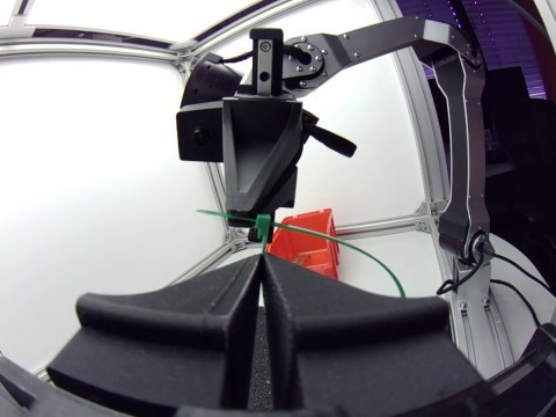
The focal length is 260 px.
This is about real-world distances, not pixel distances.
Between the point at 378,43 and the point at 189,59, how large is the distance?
0.824 m

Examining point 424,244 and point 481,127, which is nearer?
point 481,127

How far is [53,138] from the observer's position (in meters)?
0.447

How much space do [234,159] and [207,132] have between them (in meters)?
0.082

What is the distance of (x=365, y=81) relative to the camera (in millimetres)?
669

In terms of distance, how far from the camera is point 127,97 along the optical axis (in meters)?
0.656

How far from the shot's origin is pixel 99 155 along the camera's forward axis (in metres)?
0.570

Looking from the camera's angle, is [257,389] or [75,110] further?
[75,110]

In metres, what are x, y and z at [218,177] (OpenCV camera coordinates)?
(-0.220, -0.113, 0.949)

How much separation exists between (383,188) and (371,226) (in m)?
0.122

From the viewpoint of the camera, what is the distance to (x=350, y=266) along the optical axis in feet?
2.090

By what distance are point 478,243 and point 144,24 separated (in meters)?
0.928

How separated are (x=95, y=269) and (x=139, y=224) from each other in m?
0.191

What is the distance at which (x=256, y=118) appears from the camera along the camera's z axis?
150 millimetres

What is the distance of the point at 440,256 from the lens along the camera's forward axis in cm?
50.2

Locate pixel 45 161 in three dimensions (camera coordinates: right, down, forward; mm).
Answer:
(-541, -98, 429)

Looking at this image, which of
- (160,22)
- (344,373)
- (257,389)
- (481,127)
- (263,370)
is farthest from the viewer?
(160,22)

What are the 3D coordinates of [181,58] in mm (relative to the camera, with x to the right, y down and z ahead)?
(-355, -554, 812)

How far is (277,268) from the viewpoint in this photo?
0.086 metres

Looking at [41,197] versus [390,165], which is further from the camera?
[390,165]

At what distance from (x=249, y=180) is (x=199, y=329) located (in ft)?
0.287

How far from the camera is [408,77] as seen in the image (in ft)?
1.905

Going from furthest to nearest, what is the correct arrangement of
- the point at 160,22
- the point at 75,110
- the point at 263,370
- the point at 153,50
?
the point at 153,50 > the point at 160,22 > the point at 75,110 > the point at 263,370
